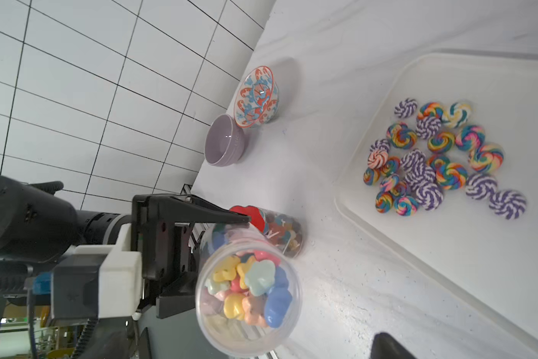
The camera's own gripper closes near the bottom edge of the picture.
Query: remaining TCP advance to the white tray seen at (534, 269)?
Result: Still 122 mm.
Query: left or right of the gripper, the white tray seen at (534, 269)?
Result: That's right.
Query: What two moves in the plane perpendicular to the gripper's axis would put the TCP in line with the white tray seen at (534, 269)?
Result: Go 259 mm to the right and 69 mm down.
